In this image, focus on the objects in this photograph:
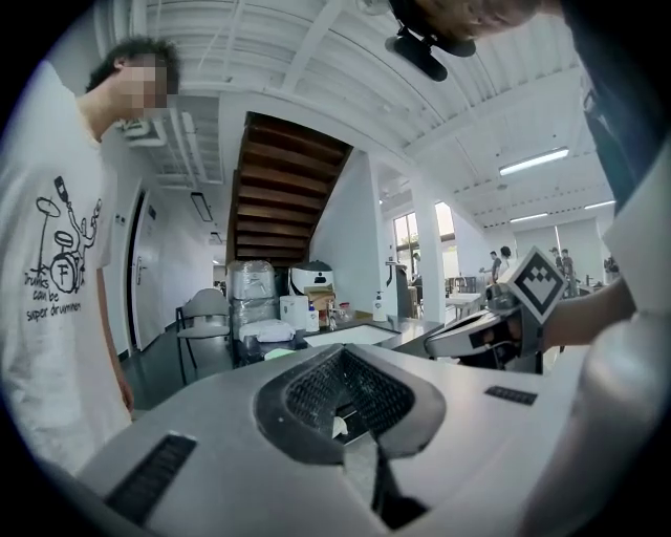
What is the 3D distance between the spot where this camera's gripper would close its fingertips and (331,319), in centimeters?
86.9

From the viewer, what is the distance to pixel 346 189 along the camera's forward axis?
2031mm

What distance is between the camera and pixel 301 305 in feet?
4.941

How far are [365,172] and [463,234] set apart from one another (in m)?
6.181

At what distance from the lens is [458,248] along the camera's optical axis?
572.3 cm

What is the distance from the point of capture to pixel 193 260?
3069 millimetres

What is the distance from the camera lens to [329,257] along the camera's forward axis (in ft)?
7.713

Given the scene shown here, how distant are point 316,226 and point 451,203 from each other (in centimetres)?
291.8

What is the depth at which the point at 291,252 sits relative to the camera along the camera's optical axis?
2942 millimetres

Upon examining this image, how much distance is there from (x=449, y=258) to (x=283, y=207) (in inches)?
272.81

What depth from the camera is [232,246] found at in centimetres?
225.9

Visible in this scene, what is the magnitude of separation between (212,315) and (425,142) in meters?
3.144

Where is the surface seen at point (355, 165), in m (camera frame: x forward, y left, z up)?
(1.874, -0.230, 1.358)

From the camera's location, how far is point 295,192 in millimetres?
2082

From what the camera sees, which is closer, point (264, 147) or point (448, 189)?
point (264, 147)

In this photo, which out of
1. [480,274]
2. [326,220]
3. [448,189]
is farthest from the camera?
[480,274]

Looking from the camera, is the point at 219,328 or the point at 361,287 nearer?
the point at 219,328

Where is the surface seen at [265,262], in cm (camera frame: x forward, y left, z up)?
(178.4, 86.4, 6.0)

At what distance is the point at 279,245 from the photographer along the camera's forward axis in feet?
8.578

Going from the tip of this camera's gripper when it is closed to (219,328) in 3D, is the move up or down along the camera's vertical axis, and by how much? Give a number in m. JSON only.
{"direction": "down", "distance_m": 0.484}

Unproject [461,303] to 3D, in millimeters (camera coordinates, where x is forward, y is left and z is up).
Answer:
(2008, -1860, -543)

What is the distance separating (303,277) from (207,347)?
5.358 ft

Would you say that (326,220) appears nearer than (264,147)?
No

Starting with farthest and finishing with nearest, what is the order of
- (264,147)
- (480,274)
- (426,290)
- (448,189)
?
(480,274) → (448,189) → (426,290) → (264,147)

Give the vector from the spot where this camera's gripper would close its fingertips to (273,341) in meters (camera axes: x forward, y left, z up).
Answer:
(0.551, 0.309, -0.286)

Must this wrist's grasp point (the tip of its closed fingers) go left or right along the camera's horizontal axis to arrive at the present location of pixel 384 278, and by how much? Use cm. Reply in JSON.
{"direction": "right", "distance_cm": 46.5}

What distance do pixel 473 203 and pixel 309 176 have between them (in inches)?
164.95
